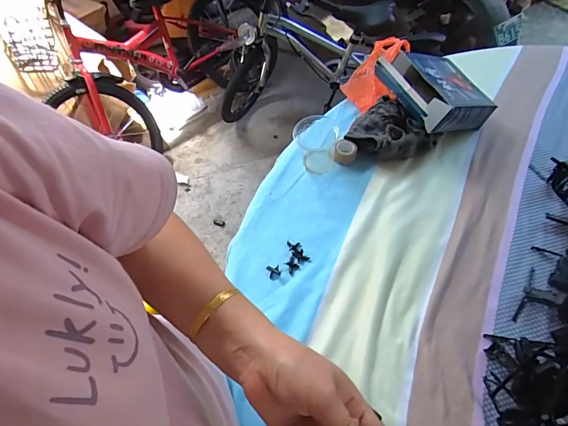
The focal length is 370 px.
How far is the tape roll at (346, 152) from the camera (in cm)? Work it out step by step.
Opposite edges: (345, 139), (345, 165)
Actual size: about 4.4 cm
Apparent size = 165 - 139 = 26 px
Depth = focal length * actual size / apparent size = 370 * 4.4 / 26 = 62.6 cm
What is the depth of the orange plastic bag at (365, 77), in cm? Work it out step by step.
Opposite edges: (408, 41), (355, 106)
Actual size: about 15.8 cm
Apparent size = sqrt((408 - 355)^2 + (106 - 41)^2) = 84 px
Depth = focal length * actual size / apparent size = 370 * 15.8 / 84 = 69.6 cm
